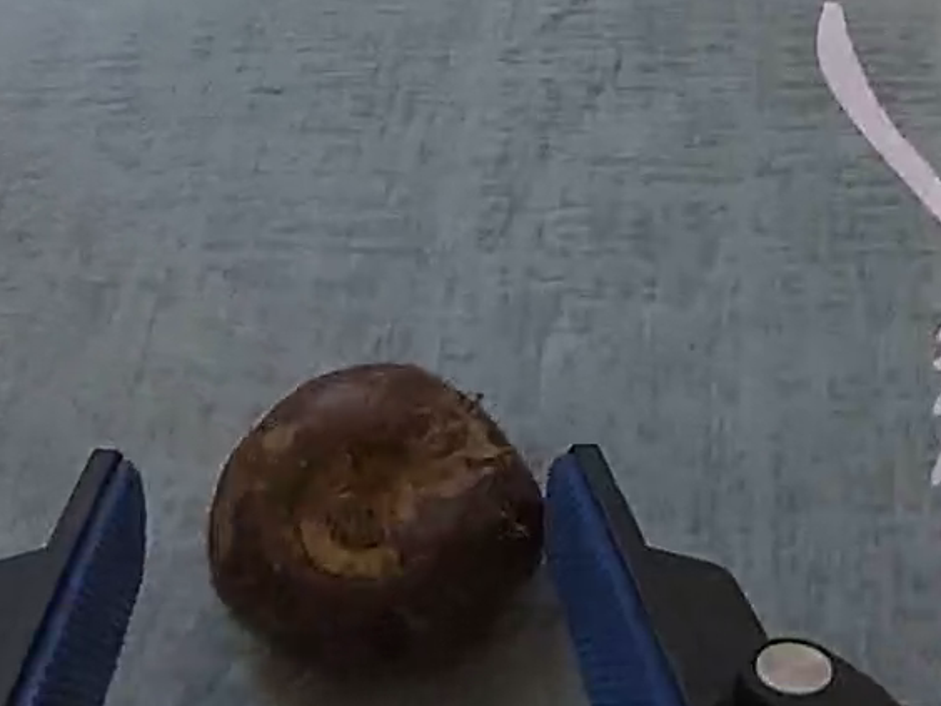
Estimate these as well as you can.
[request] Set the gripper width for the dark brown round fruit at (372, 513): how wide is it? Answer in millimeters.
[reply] My estimate is 40 millimeters.
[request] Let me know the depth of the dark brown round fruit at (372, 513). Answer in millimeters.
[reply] Roughly 122 millimeters.
